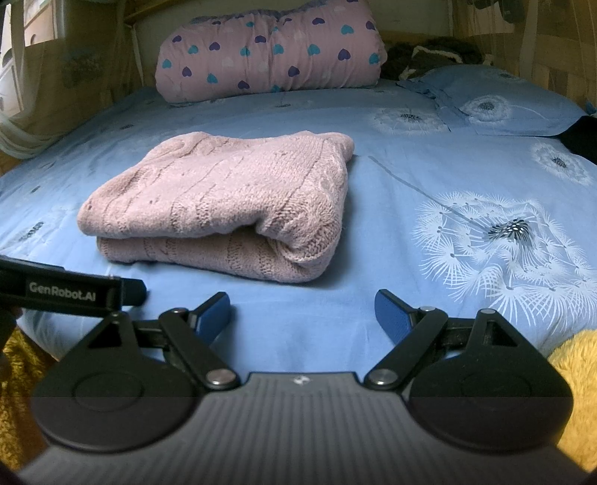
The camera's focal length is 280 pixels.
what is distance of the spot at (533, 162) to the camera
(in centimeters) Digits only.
30.9
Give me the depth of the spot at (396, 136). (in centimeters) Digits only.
40.0
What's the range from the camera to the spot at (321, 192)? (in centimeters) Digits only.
14.9
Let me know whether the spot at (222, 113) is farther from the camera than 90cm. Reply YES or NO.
NO
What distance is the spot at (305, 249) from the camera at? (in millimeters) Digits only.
144
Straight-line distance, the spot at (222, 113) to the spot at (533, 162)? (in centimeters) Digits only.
73.7
